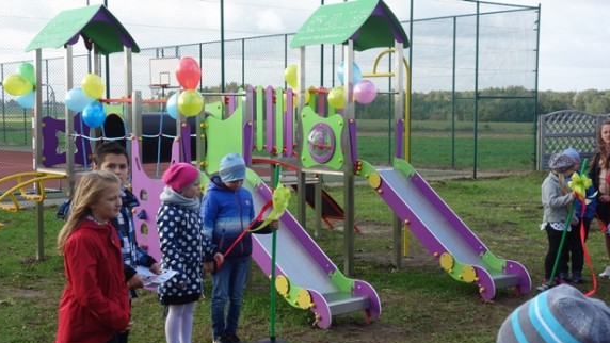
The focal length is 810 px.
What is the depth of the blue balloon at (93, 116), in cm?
805.5
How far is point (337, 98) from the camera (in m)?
8.719
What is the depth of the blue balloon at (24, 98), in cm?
896.1
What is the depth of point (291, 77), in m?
9.984
